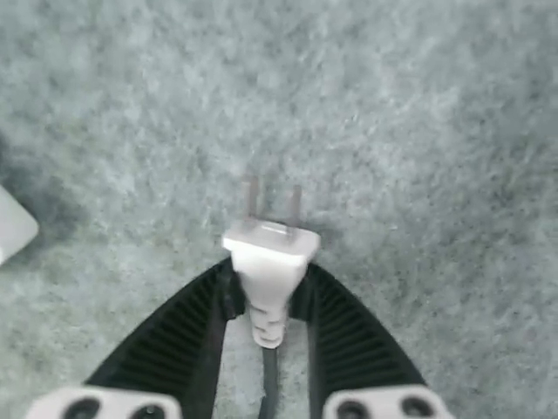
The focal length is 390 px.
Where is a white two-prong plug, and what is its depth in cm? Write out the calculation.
Pixel: (272, 253)
Edges: (223, 244), (304, 276)
Size in the image = sqrt((304 - 223)^2 + (276 - 244)^2) = 87 px
Actual size ≈ 2.4 cm
Depth = focal length * actual size / size in the image = 390 * 2.4 / 87 = 10.8 cm
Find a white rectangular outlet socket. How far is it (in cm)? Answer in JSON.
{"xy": [18, 226], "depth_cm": 10.4}
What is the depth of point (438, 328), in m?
0.130
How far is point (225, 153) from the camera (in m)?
0.105
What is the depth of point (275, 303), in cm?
11.3
